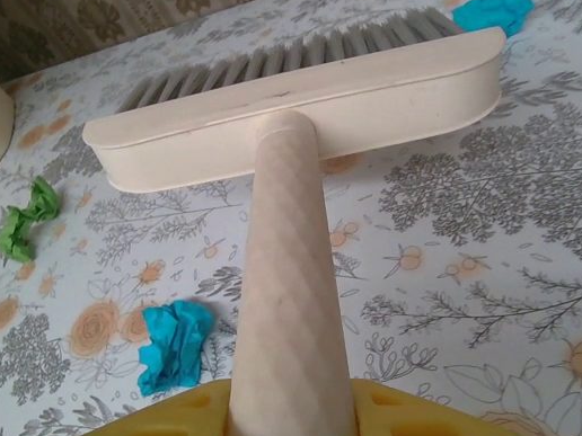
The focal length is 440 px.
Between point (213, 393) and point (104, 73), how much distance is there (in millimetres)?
551

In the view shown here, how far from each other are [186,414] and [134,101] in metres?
0.144

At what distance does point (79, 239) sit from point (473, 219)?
305 millimetres

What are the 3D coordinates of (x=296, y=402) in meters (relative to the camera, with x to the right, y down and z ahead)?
(0.001, 0.030, 0.071)

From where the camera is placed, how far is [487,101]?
15.2cm

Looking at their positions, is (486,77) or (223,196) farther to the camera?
(223,196)

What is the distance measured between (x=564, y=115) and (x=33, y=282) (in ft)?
1.322

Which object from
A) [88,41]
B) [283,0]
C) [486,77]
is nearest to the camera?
[486,77]

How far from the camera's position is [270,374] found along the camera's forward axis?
2.98 inches

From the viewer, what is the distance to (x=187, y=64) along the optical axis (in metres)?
0.475

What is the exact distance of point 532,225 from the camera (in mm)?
228

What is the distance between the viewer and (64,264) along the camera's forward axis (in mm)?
354

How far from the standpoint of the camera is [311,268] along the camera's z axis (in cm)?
9.5

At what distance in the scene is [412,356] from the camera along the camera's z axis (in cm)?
21.2

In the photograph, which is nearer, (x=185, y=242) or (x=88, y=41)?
(x=185, y=242)

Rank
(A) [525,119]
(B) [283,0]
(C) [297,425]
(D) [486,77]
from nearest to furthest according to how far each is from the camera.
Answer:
(C) [297,425] < (D) [486,77] < (A) [525,119] < (B) [283,0]

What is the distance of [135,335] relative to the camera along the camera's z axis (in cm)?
28.3

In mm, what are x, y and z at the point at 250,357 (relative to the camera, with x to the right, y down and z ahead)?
(-7, 26, 80)

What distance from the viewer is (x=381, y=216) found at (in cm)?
26.7

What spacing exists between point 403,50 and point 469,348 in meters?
0.137

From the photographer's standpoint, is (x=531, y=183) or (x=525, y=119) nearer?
(x=531, y=183)

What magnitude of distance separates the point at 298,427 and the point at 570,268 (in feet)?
0.633

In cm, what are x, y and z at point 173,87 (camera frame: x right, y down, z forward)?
(-5.1, -5.6, 19.0)
